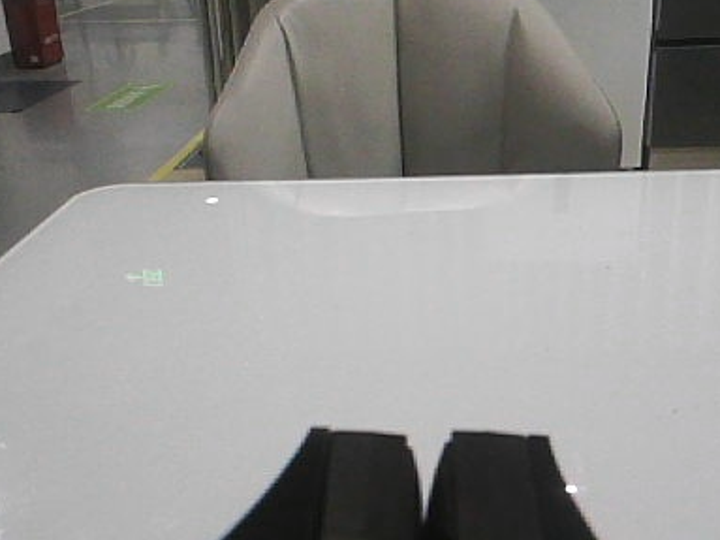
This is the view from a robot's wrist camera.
Operator: Find the chairs. Give the pixel, then the depth in metres.
Robot: (412, 79), 1.146 m
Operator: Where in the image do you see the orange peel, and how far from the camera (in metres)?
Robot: Orange peel not visible.
Operator: So how far away from us is the point at (72, 429) in this picture? Answer in metres.
Robot: 0.503
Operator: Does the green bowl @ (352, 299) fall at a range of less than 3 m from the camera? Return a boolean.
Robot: Not in this picture.
Operator: What's the distance between the point at (70, 328) and the point at (408, 6)? Answer in metres.
Robot: 0.681
